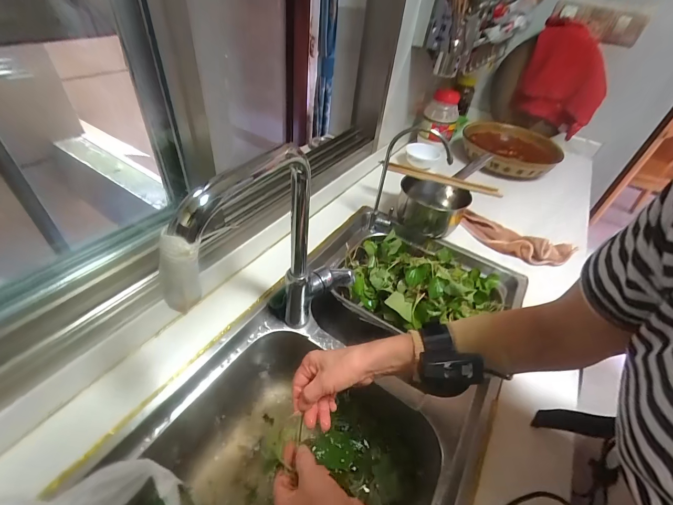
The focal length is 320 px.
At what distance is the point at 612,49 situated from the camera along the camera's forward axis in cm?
101.4

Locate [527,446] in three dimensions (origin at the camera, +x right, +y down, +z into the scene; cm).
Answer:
(29.7, 30.1, 49.2)

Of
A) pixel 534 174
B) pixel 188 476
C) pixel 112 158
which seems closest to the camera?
pixel 188 476

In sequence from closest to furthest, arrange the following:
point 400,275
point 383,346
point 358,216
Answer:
point 383,346, point 400,275, point 358,216

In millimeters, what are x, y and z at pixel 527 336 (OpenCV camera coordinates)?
(235, 104, 389)

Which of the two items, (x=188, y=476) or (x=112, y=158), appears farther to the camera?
(x=112, y=158)

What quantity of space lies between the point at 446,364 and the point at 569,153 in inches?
48.82

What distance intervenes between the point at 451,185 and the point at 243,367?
60.6cm

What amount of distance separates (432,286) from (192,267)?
0.46 metres

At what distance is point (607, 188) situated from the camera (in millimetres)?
1249

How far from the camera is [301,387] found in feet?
1.40

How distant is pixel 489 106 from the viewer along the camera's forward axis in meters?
1.22

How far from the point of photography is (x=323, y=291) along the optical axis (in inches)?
21.71

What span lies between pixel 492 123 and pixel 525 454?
43.10 inches

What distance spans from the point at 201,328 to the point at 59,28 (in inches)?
33.19

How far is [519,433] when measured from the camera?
0.50 metres

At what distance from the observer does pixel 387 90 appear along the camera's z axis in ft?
2.76

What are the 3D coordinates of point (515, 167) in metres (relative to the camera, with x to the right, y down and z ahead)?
(0.540, -0.256, 0.955)

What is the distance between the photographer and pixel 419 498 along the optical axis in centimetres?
47.3

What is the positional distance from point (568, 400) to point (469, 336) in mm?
219

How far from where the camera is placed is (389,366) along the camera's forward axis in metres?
0.41

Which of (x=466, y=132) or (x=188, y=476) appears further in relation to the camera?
(x=466, y=132)

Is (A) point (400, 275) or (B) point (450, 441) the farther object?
(A) point (400, 275)
